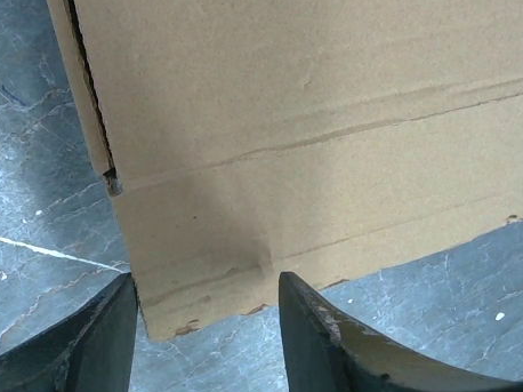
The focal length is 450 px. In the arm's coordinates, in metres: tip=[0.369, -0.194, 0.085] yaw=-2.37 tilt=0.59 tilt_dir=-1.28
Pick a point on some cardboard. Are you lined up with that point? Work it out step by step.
Cardboard: pixel (329, 116)
Going straight down, the gripper lands at: (202, 279)
Offset right in the image ≈ 0.041 m
Offset up in the image ≈ 0.052 m
Image right, in the arm's axes = (cos(yaw), sin(yaw)) = (cos(-2.37), sin(-2.37)) = (-0.717, -0.697)
Image up, in the arm's axes = (-sin(yaw), cos(yaw)) = (0.697, -0.717)
Move = offset right · image right + offset up · image up = 0.041 · (-0.717, -0.697) + 0.052 · (0.697, -0.717) = (0.007, -0.066) m
Target = tip + move = (0.369, -0.194) + (0.007, -0.066) = (0.376, -0.260) m
Length of the move = √(0.007² + (-0.066)²) = 0.066 m
Lined up (within 0.02 m)? 0.066 ≥ 0.02, so no
